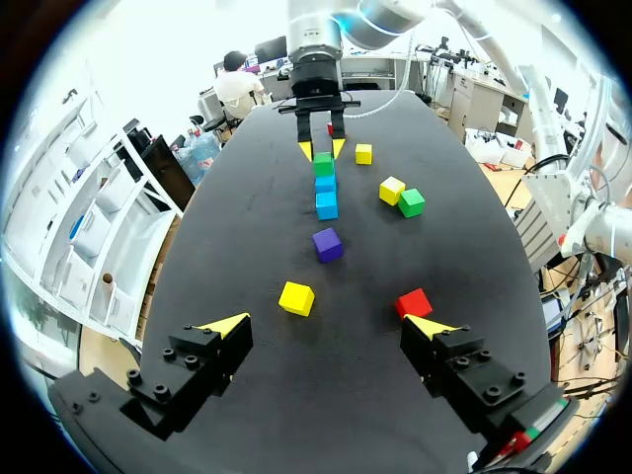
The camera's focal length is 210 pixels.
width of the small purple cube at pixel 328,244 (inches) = 1.3
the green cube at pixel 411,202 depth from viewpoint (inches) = 11.2
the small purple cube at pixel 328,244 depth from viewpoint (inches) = 10.4
